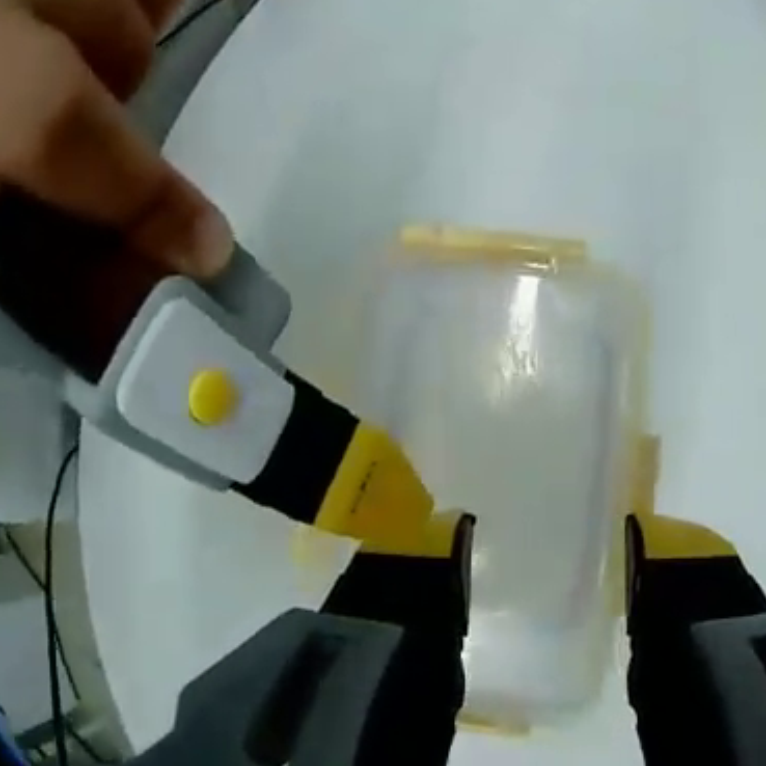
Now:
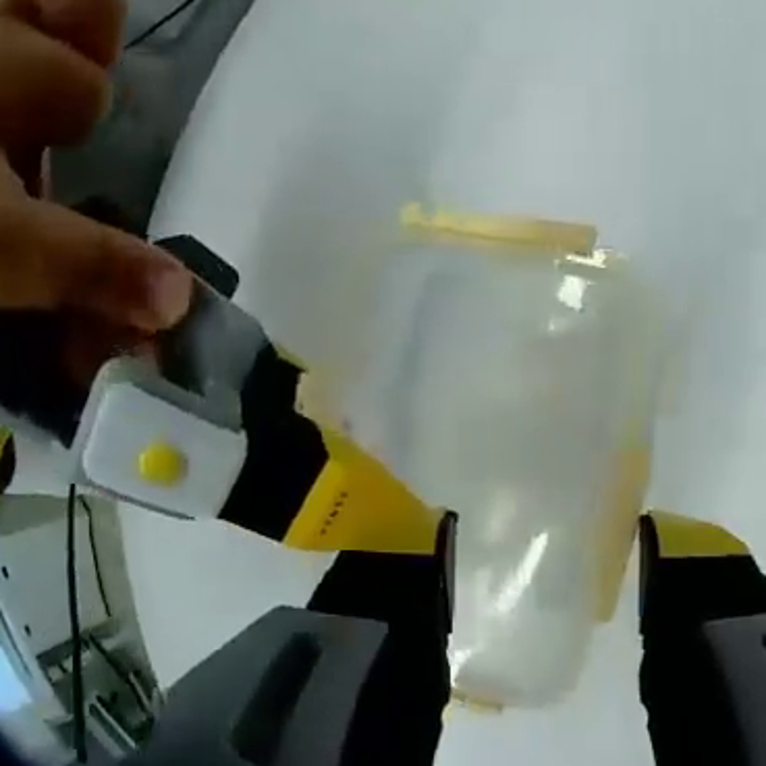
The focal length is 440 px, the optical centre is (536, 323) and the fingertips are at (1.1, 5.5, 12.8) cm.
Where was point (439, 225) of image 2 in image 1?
[435, 240]
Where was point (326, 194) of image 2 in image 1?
[317, 217]
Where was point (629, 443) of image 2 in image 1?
[621, 444]
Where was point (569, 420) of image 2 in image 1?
[564, 418]
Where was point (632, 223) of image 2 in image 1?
[603, 232]
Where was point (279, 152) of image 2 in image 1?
[268, 179]
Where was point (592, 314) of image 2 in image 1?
[582, 318]
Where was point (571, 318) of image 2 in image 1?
[561, 323]
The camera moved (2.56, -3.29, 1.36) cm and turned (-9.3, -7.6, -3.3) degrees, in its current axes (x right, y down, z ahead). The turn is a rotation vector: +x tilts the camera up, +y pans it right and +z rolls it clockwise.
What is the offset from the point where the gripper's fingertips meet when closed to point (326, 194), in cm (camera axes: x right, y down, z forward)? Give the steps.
Match in image 1: (317, 217)
Lens distortion: significant, but it mostly cancels in the depth
Corrected for the turn = (317, 217) rotated by (9.3, 7.6, 3.3) degrees = (384, 135)
Disparity in y = 135 - 194 = -59 px
Pixels from centre = 135 - 323 = -188 px
Depth = (focal length * move down - pixels from centre * move ahead) / disparity = (440 * (-3.29) - (-188) * 1.36) / (-59) = (-1447.6 - (-255.68)) / (-59) = -1191.92 / (-59) = 20.2 cm
Right of the camera ≈ -10.8 cm
Down from the camera ≈ -6.7 cm
Offset = (right, down, depth) - fingertips = (-10.8, -6.7, 20.2) - (1.1, 5.5, 12.8) = (-11.9, -12.2, 7.4) cm
Between the fingers? no
